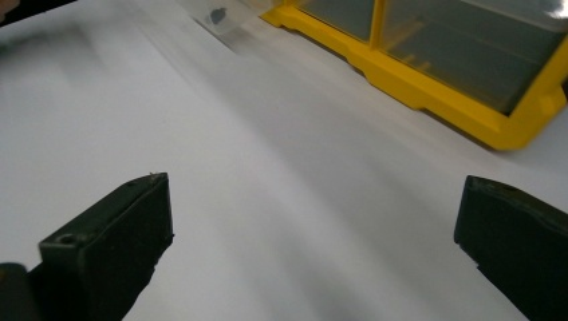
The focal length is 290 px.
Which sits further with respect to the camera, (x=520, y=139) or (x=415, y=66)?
(x=415, y=66)

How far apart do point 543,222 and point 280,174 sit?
0.542 ft

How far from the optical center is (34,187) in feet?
0.79

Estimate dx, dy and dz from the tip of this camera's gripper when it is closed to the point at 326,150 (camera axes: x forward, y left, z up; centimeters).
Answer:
(11.4, -2.4, 1.4)

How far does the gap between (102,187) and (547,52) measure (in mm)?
308

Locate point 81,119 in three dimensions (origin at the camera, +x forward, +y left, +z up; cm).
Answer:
(28.4, 19.9, 4.0)

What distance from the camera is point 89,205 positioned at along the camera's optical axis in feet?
0.73

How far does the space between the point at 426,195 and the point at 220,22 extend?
0.821 ft

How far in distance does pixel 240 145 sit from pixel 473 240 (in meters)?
0.18

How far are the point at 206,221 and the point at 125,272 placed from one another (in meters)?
0.14

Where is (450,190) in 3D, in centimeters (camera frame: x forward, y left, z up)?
(19.5, -11.3, -2.0)

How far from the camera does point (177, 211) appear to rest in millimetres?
211

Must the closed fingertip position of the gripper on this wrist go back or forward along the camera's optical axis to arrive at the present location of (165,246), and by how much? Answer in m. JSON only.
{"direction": "back", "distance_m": 0.028}

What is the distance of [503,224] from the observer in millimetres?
74

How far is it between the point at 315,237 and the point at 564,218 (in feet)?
0.44

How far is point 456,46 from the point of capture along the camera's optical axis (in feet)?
0.65

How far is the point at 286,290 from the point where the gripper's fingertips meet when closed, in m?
0.09

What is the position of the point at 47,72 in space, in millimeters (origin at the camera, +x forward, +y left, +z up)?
(340, 278, 103)

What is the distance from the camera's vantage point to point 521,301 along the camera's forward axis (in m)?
0.07

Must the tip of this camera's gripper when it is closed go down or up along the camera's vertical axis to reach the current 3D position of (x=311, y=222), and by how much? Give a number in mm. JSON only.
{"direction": "down", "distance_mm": 35}

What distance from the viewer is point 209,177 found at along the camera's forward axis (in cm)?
22.5

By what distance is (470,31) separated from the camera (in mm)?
184

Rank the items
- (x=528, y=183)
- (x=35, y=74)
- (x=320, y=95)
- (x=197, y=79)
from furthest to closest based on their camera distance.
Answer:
(x=35, y=74), (x=197, y=79), (x=320, y=95), (x=528, y=183)

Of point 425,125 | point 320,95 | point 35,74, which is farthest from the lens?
point 35,74

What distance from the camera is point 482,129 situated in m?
0.20

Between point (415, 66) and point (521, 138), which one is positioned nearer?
point (521, 138)

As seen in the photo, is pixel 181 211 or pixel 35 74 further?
pixel 35 74
